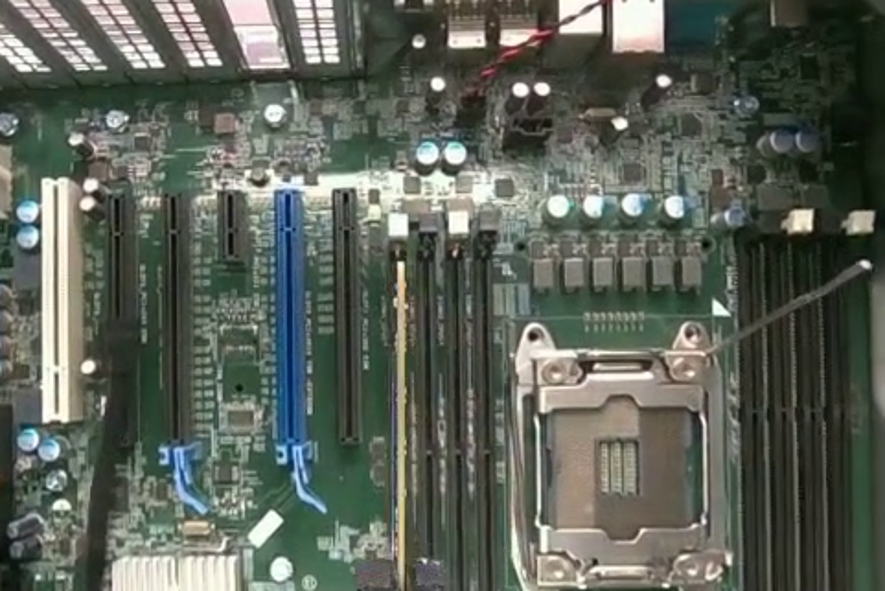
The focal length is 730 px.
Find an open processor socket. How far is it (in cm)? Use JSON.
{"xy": [617, 466], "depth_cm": 26.0}
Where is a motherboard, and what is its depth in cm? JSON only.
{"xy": [247, 374], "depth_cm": 26.7}
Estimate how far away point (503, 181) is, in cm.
26.4
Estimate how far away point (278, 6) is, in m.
0.22
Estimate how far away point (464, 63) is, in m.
0.26
